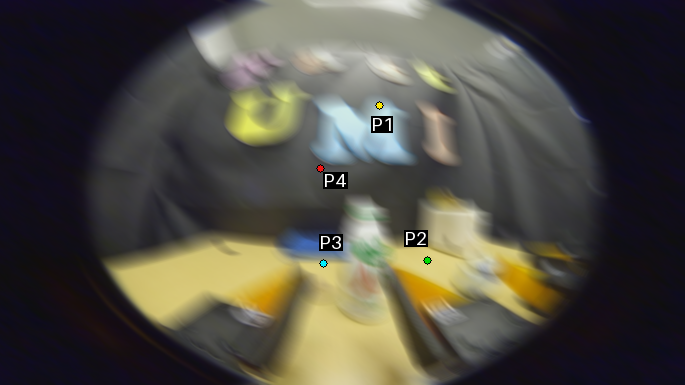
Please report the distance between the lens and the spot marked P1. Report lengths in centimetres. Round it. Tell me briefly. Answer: Roughly 69 cm.
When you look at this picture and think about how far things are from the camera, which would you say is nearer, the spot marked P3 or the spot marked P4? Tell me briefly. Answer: The spot marked P3 is in front.
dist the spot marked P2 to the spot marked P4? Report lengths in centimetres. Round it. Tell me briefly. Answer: Around 54 cm, point to point.
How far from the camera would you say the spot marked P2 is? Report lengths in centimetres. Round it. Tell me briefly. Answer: Depth: 46 cm.
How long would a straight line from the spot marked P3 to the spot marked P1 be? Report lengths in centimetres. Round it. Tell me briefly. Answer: They're about 78 cm apart.
